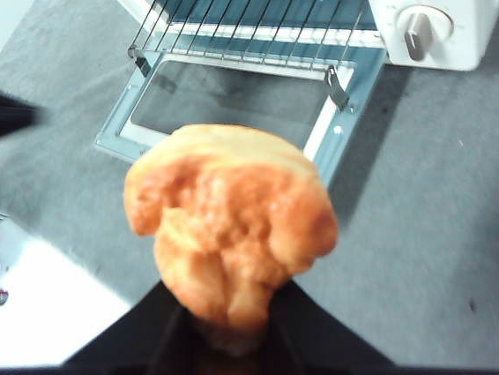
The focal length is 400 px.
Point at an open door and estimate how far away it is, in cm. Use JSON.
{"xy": [234, 101], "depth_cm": 44.4}
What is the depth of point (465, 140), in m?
0.31
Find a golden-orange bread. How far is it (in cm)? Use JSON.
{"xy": [230, 217], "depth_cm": 7.8}
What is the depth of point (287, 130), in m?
0.39
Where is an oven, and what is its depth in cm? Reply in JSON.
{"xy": [437, 13], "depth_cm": 25.9}
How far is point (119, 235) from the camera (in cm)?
44.5
